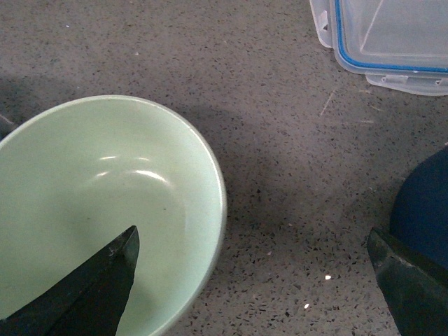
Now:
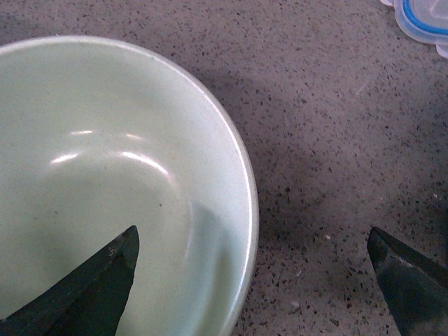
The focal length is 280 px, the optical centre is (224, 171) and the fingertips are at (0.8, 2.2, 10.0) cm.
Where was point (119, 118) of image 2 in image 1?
[133, 147]
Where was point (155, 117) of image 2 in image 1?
[158, 145]
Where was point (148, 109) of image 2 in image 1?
[153, 139]
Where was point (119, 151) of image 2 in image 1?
[133, 170]
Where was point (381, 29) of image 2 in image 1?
[326, 65]
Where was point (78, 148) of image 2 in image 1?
[103, 170]
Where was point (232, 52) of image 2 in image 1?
[212, 90]
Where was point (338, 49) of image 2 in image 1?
[293, 82]
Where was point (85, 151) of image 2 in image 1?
[109, 172]
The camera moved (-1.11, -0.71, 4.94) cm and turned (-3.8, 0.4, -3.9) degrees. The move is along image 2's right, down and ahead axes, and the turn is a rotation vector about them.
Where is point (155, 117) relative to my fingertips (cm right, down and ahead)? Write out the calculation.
In image 1: (158, 145)
Lens distortion: small
Without the rotation = (158, 145) rotated by (3.8, -0.4, 3.9) degrees = (158, 122)
Shift in y = 122 - 117 = 5 px, too small to triangulate
Depth ~ 12.3 cm
Right of the camera = (x - centre x) * depth / focal length = (155 - 224) * 12.3 / 280 = -3.0 cm
Down from the camera = (y - centre y) * depth / focal length = (117 - 171) * 12.3 / 280 = -2.4 cm
Offset = (right, down, depth) - fingertips = (-3.0, -2.4, 12.3) - (0.8, 2.2, 10.0) = (-3.8, -4.6, 2.3) cm
Is that point where the fingertips would close? no
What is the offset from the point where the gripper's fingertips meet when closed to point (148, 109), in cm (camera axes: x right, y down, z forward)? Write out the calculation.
In image 1: (153, 139)
Lens distortion: small
Without the rotation = (153, 139) rotated by (3.8, -0.4, 3.9) degrees = (153, 115)
Shift in y = 115 - 109 = 6 px, too small to triangulate
Depth ~ 12.1 cm
Right of the camera = (x - centre x) * depth / focal length = (148 - 224) * 12.1 / 280 = -3.3 cm
Down from the camera = (y - centre y) * depth / focal length = (109 - 171) * 12.1 / 280 = -2.7 cm
Offset = (right, down, depth) - fingertips = (-3.3, -2.7, 12.1) - (0.8, 2.2, 10.0) = (-4.1, -4.9, 2.1) cm
Is that point where the fingertips would close? no
